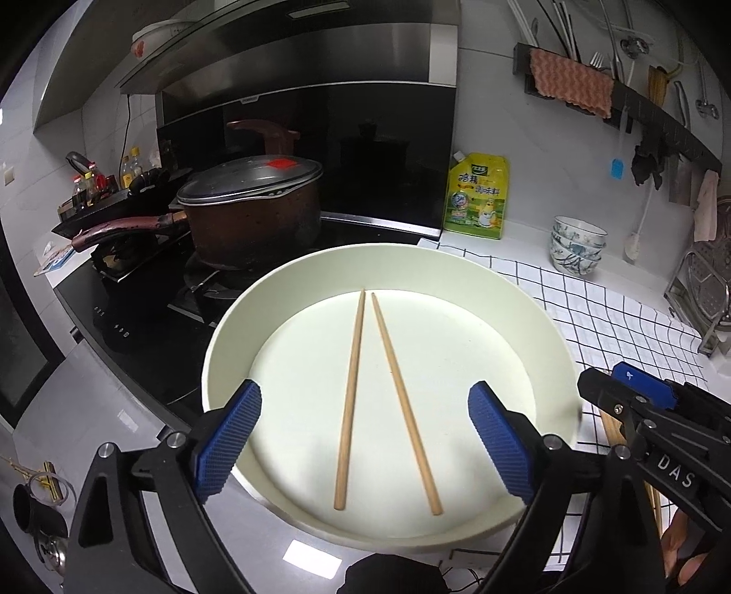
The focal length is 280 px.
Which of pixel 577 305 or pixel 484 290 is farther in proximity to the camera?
pixel 577 305

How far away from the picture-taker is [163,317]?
0.329 metres

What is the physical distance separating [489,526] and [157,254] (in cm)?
69.1

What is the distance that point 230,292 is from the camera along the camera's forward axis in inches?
12.13

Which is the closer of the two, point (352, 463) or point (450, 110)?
point (352, 463)

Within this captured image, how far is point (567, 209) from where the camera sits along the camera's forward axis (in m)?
0.463

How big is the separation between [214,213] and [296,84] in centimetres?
39.8

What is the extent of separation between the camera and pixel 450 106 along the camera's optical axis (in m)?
0.380

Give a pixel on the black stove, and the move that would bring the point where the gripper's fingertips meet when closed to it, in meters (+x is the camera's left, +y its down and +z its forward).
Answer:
[137,311], offset (0.364, -0.027, 0.208)

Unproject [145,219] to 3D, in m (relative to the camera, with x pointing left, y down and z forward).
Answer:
(0.268, -0.107, 0.252)

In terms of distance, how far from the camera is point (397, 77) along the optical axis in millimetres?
375

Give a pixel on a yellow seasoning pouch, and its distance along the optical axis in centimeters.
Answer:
[478, 197], 51.2 centimeters

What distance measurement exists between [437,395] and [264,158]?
0.326 meters

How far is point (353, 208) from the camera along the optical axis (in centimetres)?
57.1

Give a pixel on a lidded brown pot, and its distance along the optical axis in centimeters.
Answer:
[251,210], 26.2 centimeters

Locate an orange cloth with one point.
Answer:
(571, 82)

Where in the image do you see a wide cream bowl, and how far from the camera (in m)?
(293, 279), 0.281 m

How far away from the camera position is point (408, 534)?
0.134 metres

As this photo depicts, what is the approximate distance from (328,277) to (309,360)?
0.327 feet

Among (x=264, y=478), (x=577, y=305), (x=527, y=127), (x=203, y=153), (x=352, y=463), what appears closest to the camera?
(x=264, y=478)

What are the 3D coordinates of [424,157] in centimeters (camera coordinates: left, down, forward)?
(-10.9, -27.6, 45.8)

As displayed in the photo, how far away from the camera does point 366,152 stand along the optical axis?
0.488 meters
